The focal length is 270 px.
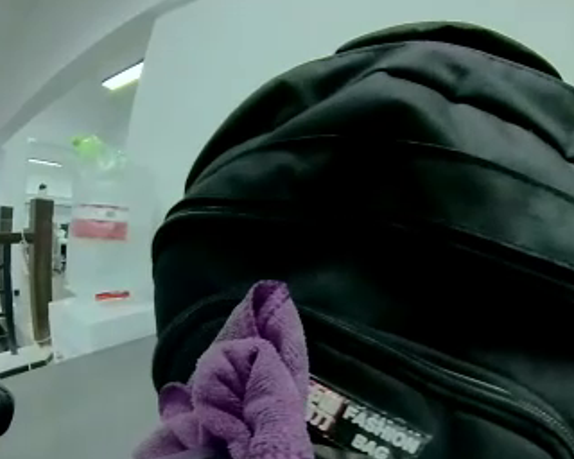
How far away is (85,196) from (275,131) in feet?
2.588

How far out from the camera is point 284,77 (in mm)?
155

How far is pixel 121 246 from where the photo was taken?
0.728 metres

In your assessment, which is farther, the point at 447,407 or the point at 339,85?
the point at 339,85

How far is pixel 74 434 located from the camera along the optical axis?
0.281 meters

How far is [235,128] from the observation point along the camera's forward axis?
0.160 metres

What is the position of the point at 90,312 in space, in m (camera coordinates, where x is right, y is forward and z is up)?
(-0.571, 0.643, -0.211)

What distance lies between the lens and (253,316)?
103mm

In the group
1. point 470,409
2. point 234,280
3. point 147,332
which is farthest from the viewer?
point 147,332

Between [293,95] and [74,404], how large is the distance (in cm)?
61.0

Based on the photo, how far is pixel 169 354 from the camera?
4.42 inches

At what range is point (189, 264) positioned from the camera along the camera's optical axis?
12.3cm

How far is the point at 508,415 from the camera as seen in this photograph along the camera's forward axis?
0.066 metres

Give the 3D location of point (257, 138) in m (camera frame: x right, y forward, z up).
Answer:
(-0.015, 0.146, 0.048)

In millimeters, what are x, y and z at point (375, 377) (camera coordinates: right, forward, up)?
(36, 92, -55)

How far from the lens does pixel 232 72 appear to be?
90.4 cm

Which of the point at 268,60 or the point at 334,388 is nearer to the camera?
the point at 334,388

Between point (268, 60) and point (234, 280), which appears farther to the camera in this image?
point (268, 60)

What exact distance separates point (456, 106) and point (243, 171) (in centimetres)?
9.6

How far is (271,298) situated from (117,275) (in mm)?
805

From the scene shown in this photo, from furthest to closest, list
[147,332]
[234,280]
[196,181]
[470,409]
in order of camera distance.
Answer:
[147,332] > [196,181] > [234,280] > [470,409]

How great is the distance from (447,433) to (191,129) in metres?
1.044

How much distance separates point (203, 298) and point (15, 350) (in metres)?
2.545
